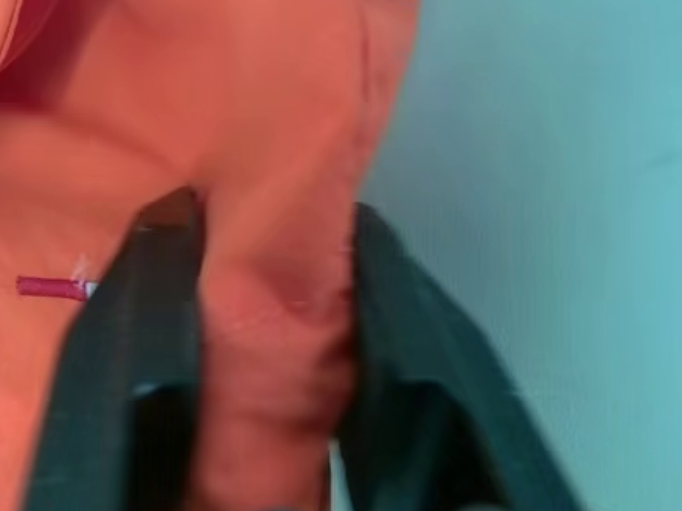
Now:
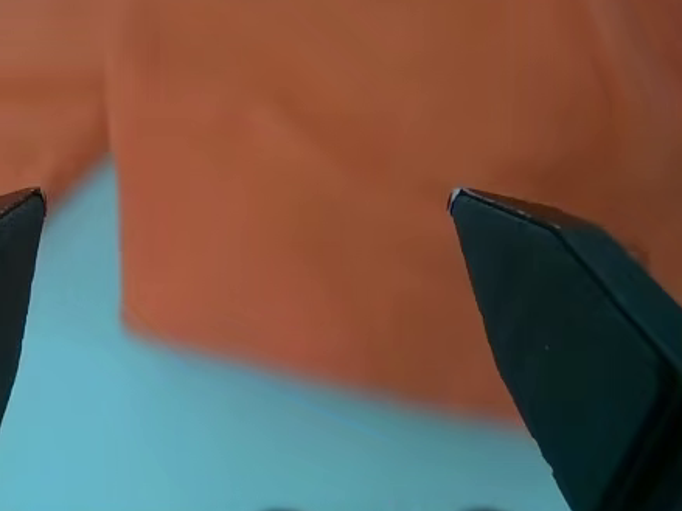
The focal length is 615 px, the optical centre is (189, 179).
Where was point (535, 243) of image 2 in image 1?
on the gripper
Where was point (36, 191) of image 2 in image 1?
on the gripper
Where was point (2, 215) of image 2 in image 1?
on the gripper
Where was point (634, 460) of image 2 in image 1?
on the gripper
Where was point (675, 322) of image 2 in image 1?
on the gripper
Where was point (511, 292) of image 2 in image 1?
on the gripper
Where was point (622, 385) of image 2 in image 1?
on the gripper
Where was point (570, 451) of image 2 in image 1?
on the gripper
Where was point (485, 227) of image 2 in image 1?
on the gripper
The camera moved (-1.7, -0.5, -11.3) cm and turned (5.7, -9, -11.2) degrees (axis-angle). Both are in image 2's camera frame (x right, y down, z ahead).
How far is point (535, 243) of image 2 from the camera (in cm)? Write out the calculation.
In image 1: it moves with the camera, so can't triangulate
Depth ≈ 8.0 cm
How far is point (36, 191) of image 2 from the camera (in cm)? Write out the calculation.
In image 1: it moves with the camera, so can't triangulate
Depth ≈ 10.2 cm
